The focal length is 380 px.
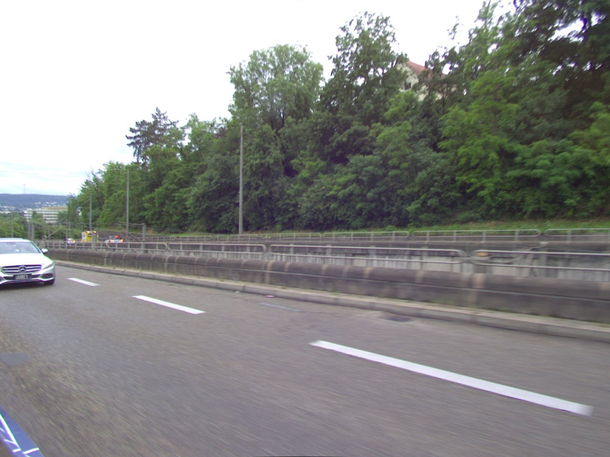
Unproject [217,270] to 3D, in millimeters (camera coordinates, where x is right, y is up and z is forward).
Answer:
(-2671, -1252, 11522)

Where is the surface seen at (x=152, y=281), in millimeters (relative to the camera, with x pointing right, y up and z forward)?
(-5171, -1739, 12857)

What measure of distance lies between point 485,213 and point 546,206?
11.3 ft

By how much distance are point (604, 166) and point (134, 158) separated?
72863mm

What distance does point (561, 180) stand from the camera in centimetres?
2163

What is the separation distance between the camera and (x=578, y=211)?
22.0 meters

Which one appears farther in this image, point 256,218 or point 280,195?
point 256,218

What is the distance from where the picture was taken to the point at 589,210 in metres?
21.9

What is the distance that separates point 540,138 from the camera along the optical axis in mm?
24005

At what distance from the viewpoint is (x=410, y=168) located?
1169 inches

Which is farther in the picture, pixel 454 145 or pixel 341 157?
pixel 341 157

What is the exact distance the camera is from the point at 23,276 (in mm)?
11952

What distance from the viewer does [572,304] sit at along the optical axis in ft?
19.4

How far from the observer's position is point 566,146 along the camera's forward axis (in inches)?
875

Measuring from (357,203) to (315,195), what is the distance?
4.08 metres

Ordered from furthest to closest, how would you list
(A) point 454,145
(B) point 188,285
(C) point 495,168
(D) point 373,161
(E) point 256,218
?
1. (E) point 256,218
2. (D) point 373,161
3. (A) point 454,145
4. (C) point 495,168
5. (B) point 188,285

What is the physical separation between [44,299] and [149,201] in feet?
163

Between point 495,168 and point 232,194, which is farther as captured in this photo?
point 232,194

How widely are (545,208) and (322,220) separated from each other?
53.0 feet

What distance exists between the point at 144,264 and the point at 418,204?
18.9 m

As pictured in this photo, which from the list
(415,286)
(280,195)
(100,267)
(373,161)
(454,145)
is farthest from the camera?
(280,195)

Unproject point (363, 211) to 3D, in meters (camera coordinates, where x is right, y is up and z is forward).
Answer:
(4.72, 1.33, 30.90)

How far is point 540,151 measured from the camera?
2345 cm
